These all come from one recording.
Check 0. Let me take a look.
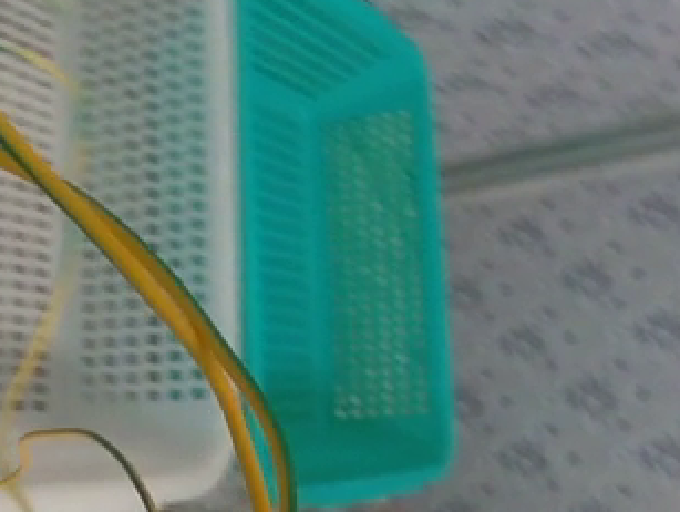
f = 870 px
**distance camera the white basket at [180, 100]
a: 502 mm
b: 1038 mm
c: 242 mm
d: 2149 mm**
a

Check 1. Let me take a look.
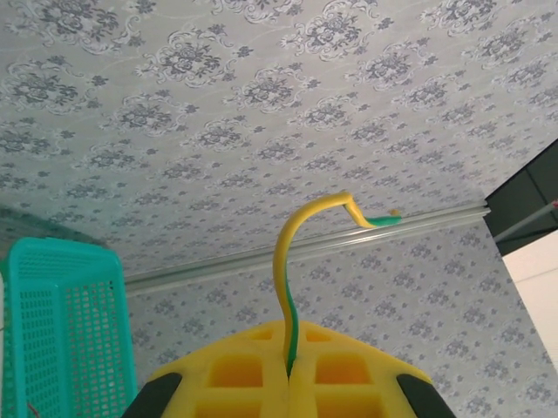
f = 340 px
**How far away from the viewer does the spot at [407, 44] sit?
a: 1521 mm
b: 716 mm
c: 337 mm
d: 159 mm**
c

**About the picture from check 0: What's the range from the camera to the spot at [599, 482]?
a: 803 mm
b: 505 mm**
a

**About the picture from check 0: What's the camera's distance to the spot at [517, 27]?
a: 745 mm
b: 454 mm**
a

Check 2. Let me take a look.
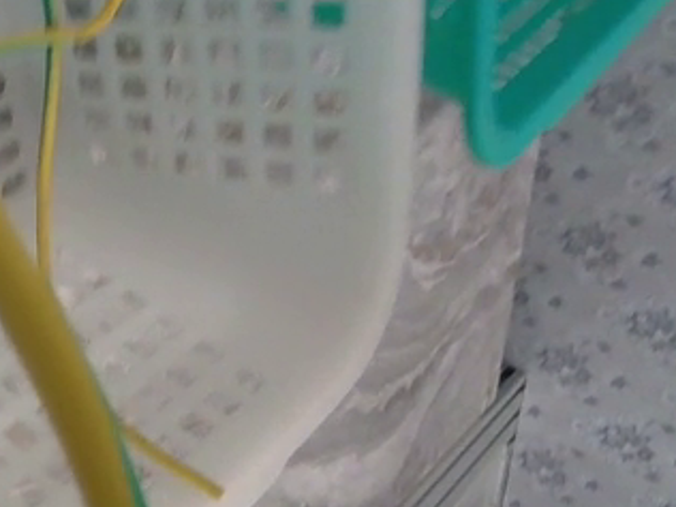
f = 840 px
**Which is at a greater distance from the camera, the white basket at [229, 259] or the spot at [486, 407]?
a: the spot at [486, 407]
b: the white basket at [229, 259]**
a

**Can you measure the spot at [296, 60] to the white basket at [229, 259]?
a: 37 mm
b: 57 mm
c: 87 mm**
b

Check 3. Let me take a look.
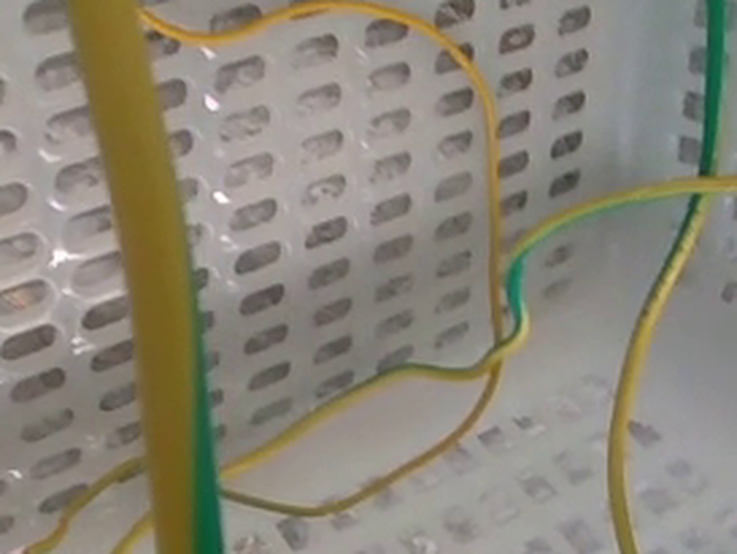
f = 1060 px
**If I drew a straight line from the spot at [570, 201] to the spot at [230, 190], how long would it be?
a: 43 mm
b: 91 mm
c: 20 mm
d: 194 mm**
b

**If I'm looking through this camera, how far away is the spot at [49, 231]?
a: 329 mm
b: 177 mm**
b

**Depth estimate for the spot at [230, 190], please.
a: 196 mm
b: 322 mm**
a

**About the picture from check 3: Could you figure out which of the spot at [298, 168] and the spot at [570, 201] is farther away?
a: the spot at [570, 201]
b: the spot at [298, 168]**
a

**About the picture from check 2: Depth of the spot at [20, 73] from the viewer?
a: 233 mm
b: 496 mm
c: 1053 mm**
a

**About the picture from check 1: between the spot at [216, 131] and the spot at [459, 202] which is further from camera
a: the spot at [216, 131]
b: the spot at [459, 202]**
b

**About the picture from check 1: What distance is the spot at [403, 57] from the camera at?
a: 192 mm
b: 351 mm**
b

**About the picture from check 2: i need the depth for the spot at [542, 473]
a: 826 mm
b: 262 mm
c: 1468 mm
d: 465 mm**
a

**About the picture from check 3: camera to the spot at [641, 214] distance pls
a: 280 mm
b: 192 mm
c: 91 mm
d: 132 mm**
a

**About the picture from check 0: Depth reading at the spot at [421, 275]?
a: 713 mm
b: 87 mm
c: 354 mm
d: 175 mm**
a

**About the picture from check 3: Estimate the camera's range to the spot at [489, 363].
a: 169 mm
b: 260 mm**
b

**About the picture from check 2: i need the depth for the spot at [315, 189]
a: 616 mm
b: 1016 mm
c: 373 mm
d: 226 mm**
d

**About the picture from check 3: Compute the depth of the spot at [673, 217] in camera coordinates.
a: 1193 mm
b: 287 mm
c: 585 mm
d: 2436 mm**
b

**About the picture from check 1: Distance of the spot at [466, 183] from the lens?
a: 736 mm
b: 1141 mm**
a

